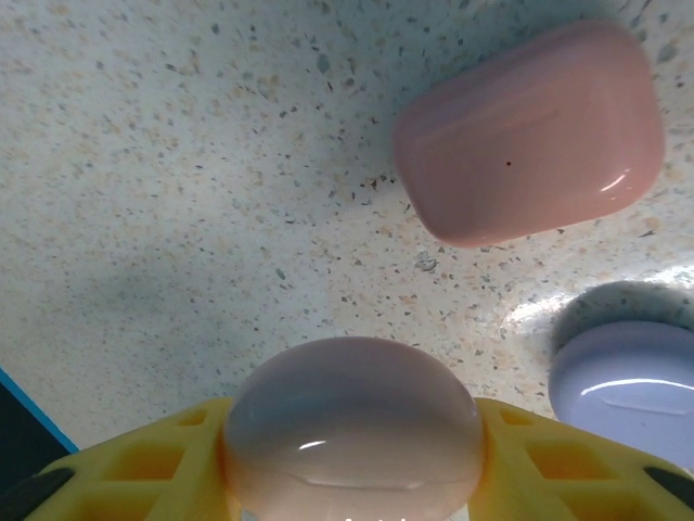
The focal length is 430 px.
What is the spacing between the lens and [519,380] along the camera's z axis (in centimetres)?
15.6

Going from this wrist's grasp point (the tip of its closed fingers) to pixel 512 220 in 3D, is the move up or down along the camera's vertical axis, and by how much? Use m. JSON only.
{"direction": "up", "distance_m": 0.046}

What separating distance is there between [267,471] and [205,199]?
0.425 feet

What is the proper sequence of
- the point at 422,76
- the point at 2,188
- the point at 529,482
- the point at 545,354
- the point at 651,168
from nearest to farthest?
1. the point at 529,482
2. the point at 651,168
3. the point at 422,76
4. the point at 545,354
5. the point at 2,188

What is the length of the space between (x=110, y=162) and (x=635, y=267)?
205mm

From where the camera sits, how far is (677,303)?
11.9cm

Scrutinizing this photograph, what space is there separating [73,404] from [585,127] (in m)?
0.43

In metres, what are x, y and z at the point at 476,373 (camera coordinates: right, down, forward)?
(0.049, 0.042, 0.162)

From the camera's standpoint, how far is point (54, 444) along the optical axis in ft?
1.59

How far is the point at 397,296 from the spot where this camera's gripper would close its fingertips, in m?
0.07

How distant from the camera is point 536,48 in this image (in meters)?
0.09

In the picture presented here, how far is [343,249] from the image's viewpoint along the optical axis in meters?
0.16

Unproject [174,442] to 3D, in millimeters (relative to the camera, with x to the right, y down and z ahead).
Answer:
(-30, 30, 72)

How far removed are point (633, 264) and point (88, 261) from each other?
257 mm

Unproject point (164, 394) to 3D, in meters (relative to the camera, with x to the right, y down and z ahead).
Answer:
(-0.124, 0.087, 0.285)

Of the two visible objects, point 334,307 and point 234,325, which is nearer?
point 334,307

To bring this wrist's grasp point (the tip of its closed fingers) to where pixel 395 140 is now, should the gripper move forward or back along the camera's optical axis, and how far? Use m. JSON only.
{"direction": "forward", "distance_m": 0.019}

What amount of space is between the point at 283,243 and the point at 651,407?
13.1 cm

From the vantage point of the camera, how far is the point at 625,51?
0.08 meters

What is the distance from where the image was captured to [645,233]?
4.45 inches

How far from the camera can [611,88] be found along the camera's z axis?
0.275ft

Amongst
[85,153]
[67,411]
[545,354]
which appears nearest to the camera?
[545,354]

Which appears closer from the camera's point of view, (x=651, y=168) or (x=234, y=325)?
(x=651, y=168)

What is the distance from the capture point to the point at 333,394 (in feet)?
0.23

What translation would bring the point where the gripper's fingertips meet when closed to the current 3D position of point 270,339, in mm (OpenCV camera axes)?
(-39, 1, 111)

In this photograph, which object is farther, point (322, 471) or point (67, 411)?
point (67, 411)

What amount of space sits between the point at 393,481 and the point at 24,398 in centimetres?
53.9
